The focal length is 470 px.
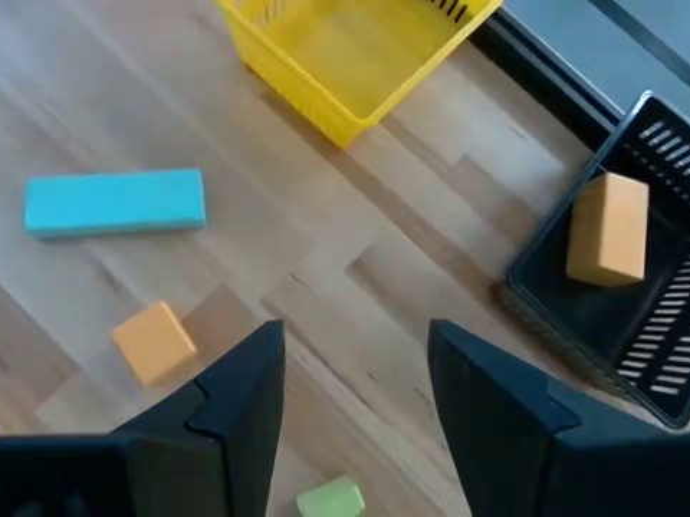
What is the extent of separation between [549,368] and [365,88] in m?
0.207

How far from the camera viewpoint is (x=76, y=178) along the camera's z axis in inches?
9.29

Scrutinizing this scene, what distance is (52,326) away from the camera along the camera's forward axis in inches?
9.08

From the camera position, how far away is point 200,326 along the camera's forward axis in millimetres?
246

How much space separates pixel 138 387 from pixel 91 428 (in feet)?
0.096

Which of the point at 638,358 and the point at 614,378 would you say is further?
the point at 638,358

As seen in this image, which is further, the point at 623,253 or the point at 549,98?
the point at 549,98

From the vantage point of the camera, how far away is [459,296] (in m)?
0.282

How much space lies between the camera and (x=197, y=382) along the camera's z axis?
0.072 m

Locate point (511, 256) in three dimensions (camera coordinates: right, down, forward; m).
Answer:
(0.103, -0.001, 0.296)

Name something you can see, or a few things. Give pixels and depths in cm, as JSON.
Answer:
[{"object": "teal block", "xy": [115, 201], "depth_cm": 23.7}, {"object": "black bin", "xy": [654, 310], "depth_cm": 29.7}]

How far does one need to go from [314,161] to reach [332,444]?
163 mm

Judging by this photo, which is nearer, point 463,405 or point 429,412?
point 463,405

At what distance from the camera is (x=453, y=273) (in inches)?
11.21

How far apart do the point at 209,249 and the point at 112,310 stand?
60 mm

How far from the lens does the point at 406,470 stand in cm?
25.2

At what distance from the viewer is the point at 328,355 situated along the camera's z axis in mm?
258

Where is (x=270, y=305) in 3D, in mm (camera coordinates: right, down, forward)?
(-41, 26, 257)
